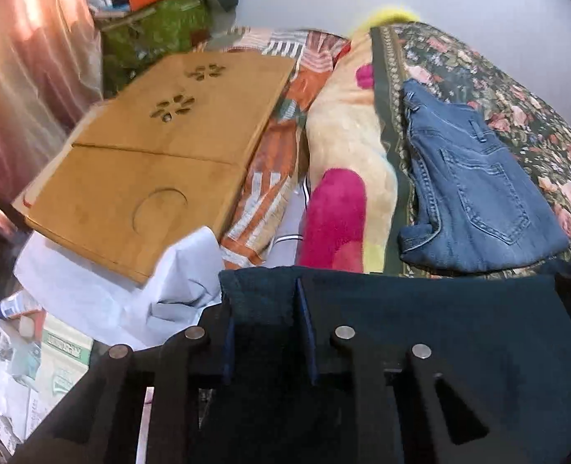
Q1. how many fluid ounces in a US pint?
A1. 16 fluid ounces

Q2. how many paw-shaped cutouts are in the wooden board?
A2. There are two paw-shaped cutouts.

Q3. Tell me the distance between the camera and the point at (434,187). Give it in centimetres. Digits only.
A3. 24.0

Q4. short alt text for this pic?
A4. Dark fabric held over a cluttered bed

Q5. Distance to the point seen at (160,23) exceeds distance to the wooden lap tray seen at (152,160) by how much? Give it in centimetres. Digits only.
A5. 41.5

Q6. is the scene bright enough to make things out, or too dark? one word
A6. Bright

